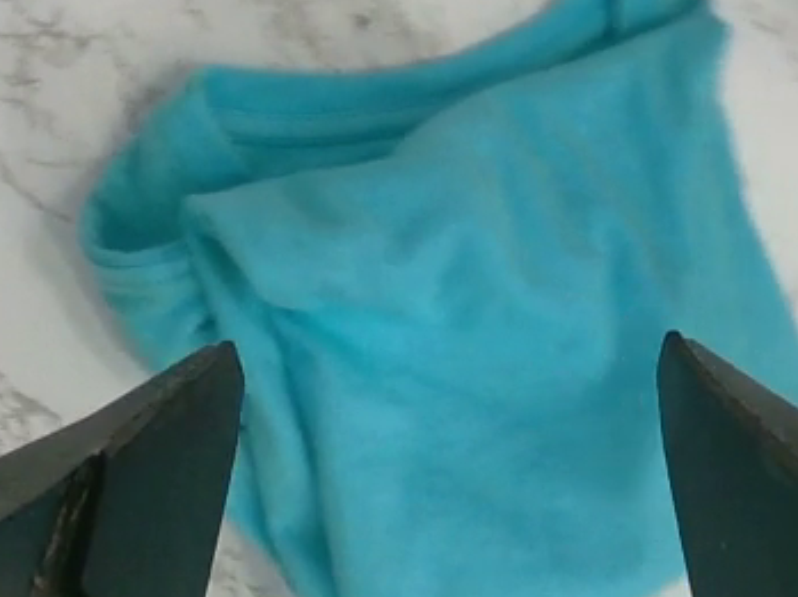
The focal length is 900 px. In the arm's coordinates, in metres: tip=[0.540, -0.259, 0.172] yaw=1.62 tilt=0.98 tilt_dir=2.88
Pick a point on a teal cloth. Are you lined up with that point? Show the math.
Teal cloth: at (449, 252)
Going straight down, the gripper lands at: (272, 326)
Error right in the image ≈ 0.048 m
Error up in the image ≈ 0.021 m
Image right, in the arm's axes = (cos(yaw), sin(yaw)) = (cos(1.62), sin(1.62)) = (-0.049, 0.999)
Image up, in the arm's axes = (-sin(yaw), cos(yaw)) = (-0.999, -0.049)
Move = error right * image right + error up * image up = 0.048 * (-0.049, 0.999) + 0.021 * (-0.999, -0.049) = (-0.023, 0.047) m
Goal = tip + move = (0.540, -0.259) + (-0.023, 0.047) = (0.517, -0.212) m
Distance to move = sqrt((-0.023)^2 + 0.047^2) = 0.052 m
Lined up (within 0.02 m)? 0.052 >= 0.02, so no
